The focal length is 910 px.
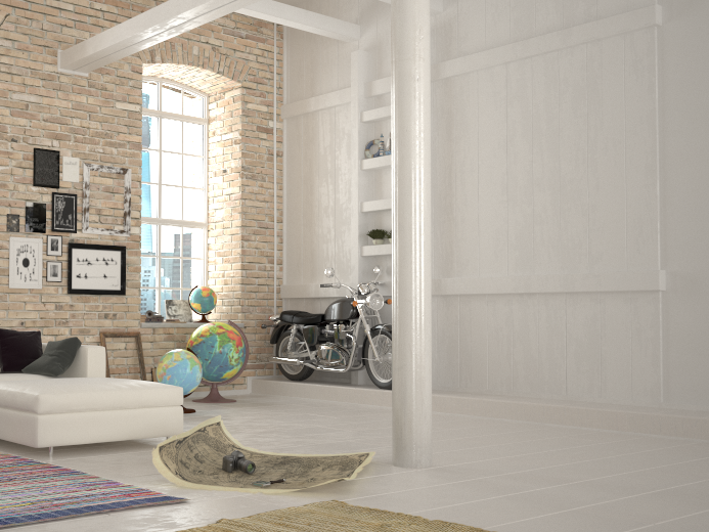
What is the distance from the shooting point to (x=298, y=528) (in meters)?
3.86

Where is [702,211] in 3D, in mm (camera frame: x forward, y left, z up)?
(8033, -2768, 439)

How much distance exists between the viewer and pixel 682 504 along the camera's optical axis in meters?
4.78

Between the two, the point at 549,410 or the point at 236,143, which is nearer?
the point at 549,410

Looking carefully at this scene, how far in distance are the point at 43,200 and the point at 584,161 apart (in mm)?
5185

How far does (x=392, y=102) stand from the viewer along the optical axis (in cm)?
584

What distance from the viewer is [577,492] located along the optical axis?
16.4 feet

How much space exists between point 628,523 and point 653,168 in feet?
15.2

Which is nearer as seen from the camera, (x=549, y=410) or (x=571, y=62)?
(x=549, y=410)

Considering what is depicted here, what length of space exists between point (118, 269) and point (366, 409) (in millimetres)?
3003

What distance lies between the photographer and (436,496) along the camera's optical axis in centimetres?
474

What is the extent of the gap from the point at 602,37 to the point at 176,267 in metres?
5.32

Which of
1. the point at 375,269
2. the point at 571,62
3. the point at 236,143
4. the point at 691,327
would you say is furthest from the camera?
the point at 236,143

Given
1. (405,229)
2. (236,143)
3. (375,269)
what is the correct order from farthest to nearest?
(236,143), (375,269), (405,229)

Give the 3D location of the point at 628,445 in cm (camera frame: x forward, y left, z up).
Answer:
(700, -194, -130)

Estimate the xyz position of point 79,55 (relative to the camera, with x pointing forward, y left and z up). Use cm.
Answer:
(887, 273, 212)

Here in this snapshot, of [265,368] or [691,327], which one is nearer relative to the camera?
[691,327]

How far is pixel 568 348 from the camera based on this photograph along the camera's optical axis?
875 cm

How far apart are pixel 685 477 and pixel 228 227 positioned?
659 cm

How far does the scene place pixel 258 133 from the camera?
11135 mm

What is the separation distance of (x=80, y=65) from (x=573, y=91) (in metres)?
4.78

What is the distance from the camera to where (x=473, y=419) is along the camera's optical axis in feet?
27.9

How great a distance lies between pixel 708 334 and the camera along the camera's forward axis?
795 centimetres
